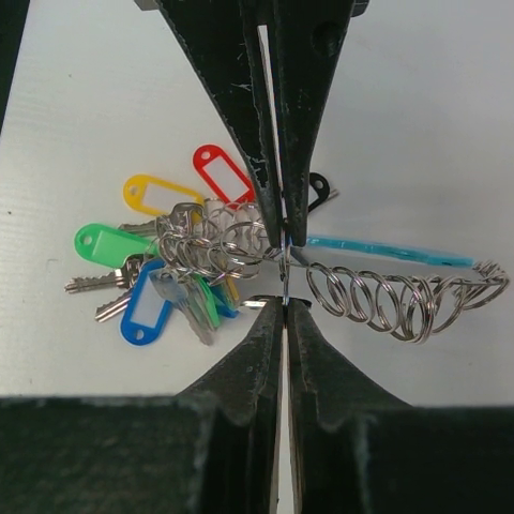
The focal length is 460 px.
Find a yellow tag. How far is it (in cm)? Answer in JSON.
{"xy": [151, 195], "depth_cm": 28.0}
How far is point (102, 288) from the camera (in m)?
0.260
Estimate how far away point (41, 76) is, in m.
0.281
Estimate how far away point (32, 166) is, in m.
0.267
